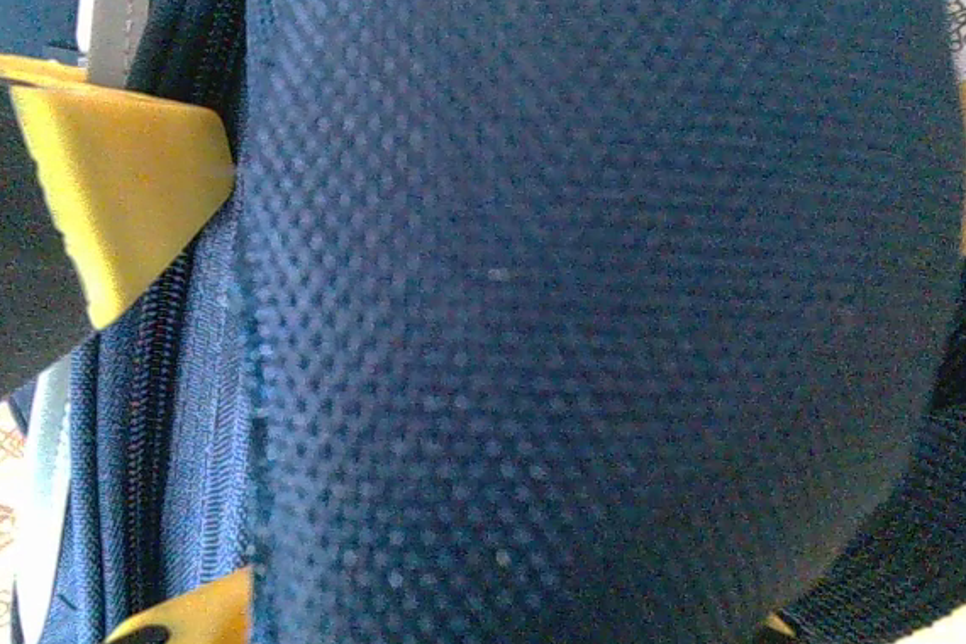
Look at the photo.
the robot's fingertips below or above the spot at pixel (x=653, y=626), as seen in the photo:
above
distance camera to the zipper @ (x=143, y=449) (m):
0.132
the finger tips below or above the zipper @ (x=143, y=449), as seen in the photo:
below
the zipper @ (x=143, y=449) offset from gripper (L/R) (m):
0.059 to the left
